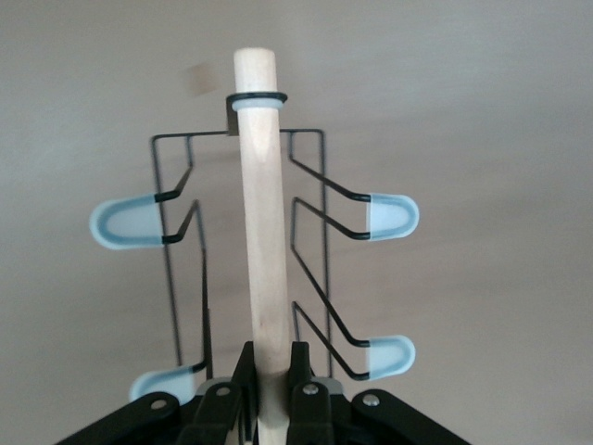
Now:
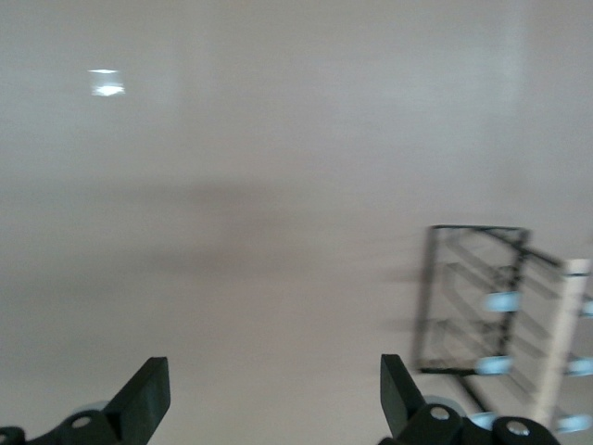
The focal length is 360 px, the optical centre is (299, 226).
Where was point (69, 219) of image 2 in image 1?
[187, 243]
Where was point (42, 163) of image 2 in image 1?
[146, 186]
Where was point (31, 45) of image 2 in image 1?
[112, 52]
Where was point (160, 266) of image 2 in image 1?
[297, 275]
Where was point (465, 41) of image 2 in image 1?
out of view
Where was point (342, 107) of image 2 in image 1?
[483, 39]
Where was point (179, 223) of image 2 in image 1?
[311, 221]
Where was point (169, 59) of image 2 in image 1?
[271, 30]
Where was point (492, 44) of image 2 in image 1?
out of view
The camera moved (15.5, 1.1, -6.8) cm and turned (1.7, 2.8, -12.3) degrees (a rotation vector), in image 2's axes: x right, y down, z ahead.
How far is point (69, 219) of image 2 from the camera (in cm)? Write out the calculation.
Match in image 1: (187, 243)
Lens distortion: small
Corrected for the turn = (187, 243) rotated by (-1.7, -2.8, 12.3) degrees = (165, 227)
Disparity in x = 165 - 69 = 96 px
Pixels from centre = 165 - 299 = -134 px
Depth = (focal length × move right - pixels from centre × move ahead) / disparity = (360 × 15.5 - (-134) × (-6.8)) / 96 = (5580 - 911.2) / 96 = 4668.8 / 96 = 48.6 cm
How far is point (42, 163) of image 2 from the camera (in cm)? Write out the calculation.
Match in image 1: (146, 186)
Lens distortion: small
Corrected for the turn = (146, 186) rotated by (-1.7, -2.8, 12.3) degrees = (137, 162)
Disparity in x = 137 - 42 = 95 px
Pixels from centre = 137 - 299 = -162 px
Depth = (focal length × move right - pixels from centre × move ahead) / disparity = (360 × 15.5 - (-162) × (-6.8)) / 95 = (5580 - 1101.6) / 95 = 4478.4 / 95 = 47.1 cm
